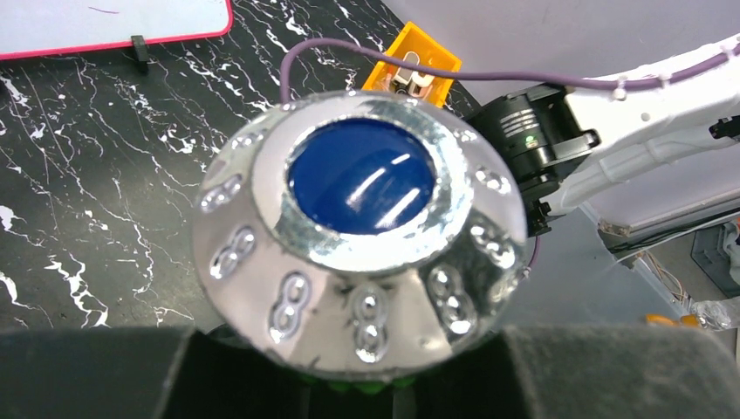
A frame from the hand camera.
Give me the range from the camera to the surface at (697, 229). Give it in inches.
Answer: 26.1 inches
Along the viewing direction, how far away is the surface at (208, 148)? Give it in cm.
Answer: 49.0 centimetres
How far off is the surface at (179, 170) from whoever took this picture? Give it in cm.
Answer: 46.3 centimetres
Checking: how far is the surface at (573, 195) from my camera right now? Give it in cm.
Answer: 46.6 centimetres
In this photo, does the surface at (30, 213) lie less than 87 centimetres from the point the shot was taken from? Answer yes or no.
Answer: yes
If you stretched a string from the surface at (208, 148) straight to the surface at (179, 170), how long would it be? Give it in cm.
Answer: 4.9 centimetres
